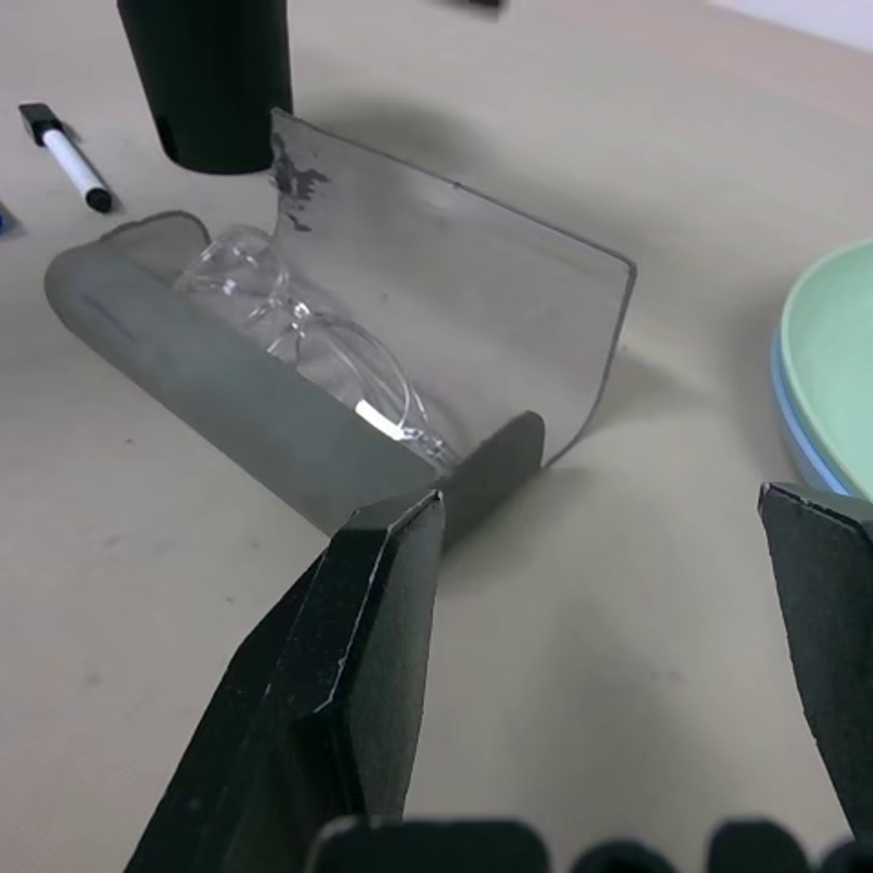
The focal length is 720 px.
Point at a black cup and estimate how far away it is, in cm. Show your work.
Pixel: (210, 82)
Edge pixels: (144, 87), (291, 87)
Apparent size = 291 − 144 = 147 px
Physical size ≈ 5.5 cm
Distance from the camera = focal length × physical size / apparent size = 720 × 5.5 / 147 = 26.9 cm
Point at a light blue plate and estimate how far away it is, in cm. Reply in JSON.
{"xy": [792, 428], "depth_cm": 18.2}
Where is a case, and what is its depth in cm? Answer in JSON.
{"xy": [220, 390], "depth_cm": 17.0}
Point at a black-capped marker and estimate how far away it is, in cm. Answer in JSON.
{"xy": [71, 162], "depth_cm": 27.6}
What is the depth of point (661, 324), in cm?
25.4
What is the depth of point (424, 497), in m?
0.10
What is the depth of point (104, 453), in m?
0.19
